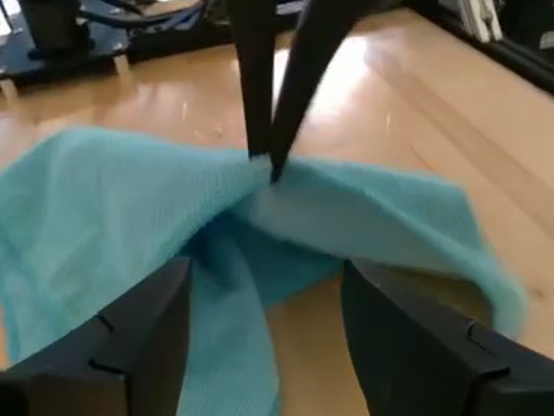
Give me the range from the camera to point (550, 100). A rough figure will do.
Roughly 14 inches from the viewpoint.
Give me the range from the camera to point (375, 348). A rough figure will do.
Roughly 3 inches from the viewpoint.
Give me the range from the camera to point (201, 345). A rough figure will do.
Roughly 8 inches from the viewpoint.
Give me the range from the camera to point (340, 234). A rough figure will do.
Roughly 8 inches from the viewpoint.
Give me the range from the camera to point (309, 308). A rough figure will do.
Roughly 9 inches from the viewpoint.
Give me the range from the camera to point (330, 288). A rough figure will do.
Roughly 9 inches from the viewpoint.
